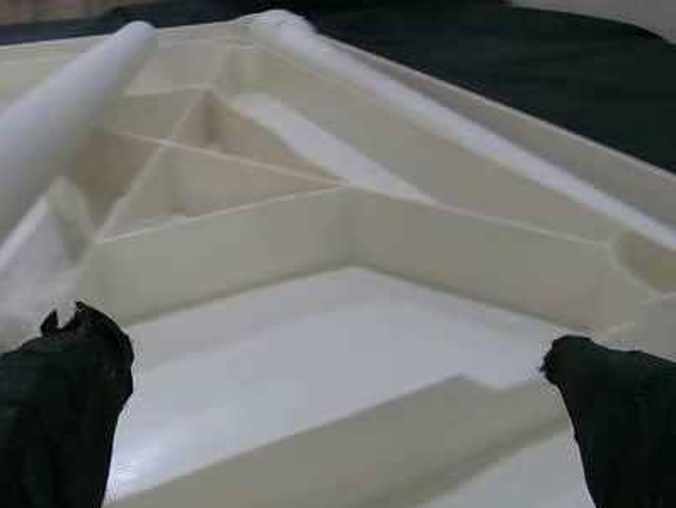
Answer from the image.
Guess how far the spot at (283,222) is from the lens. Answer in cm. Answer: 24.8 cm
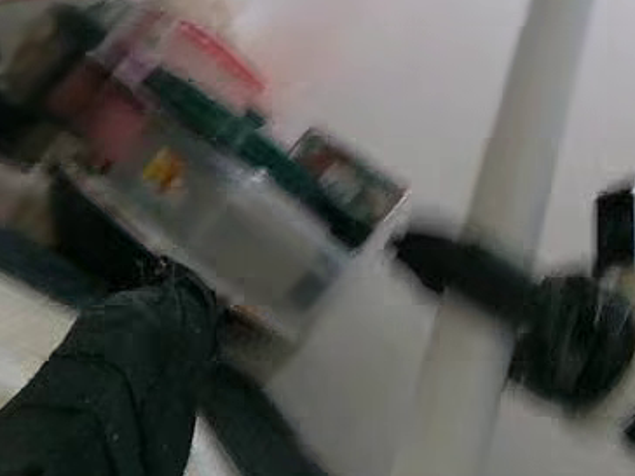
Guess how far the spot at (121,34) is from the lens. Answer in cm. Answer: 111.9 cm
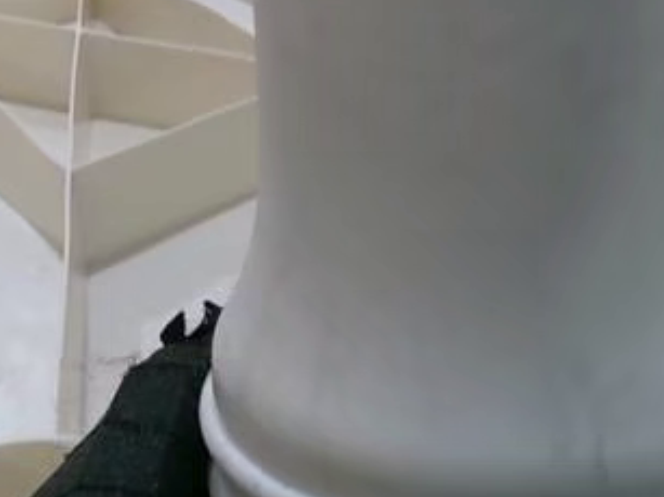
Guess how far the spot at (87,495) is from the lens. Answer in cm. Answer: 6.3 cm
